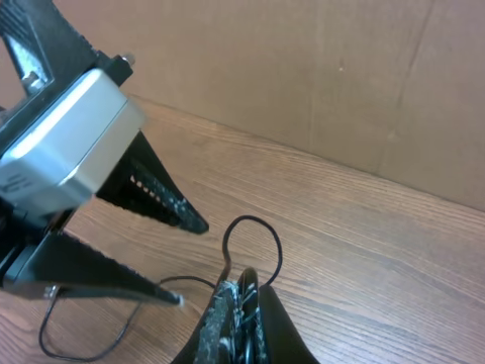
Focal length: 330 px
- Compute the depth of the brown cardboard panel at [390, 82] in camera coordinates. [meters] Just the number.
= 0.478
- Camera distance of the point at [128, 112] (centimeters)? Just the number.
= 11.7
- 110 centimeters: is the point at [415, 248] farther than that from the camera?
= nope
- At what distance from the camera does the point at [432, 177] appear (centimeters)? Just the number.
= 57.0
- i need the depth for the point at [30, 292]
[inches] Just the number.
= 6.3
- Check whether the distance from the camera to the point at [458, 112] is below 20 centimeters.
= nope
